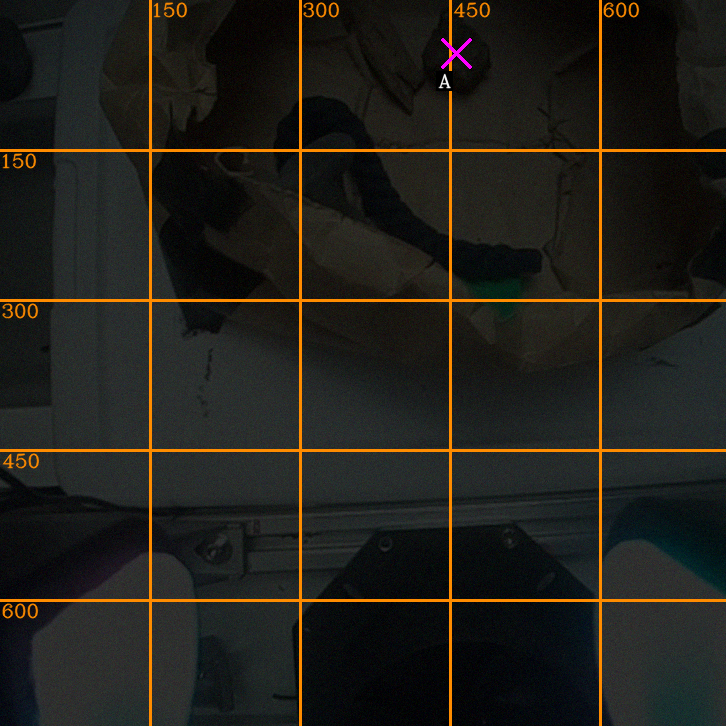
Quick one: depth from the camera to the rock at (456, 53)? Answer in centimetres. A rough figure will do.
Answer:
28
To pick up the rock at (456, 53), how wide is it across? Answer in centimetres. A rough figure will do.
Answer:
4
